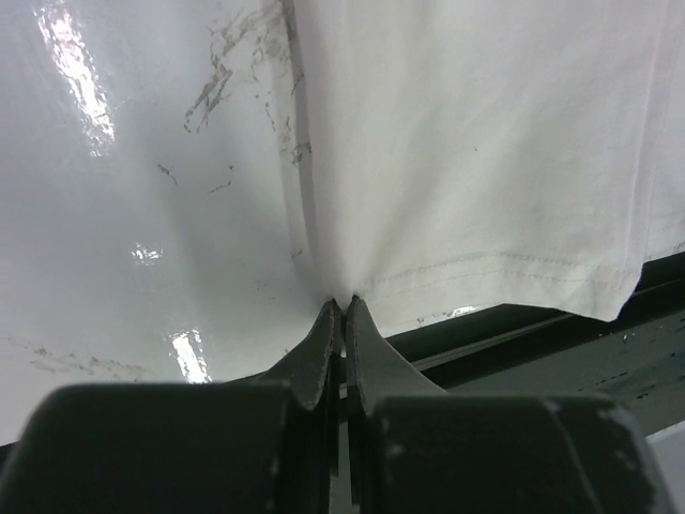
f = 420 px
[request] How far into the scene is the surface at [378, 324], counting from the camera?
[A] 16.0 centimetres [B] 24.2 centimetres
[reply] A
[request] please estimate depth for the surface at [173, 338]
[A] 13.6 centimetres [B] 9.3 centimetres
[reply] A
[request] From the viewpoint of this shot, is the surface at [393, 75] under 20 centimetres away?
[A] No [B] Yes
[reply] B
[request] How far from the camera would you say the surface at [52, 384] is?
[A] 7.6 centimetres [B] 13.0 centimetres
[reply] B
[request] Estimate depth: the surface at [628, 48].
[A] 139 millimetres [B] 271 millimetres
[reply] A
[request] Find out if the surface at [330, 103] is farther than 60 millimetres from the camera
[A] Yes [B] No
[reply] A
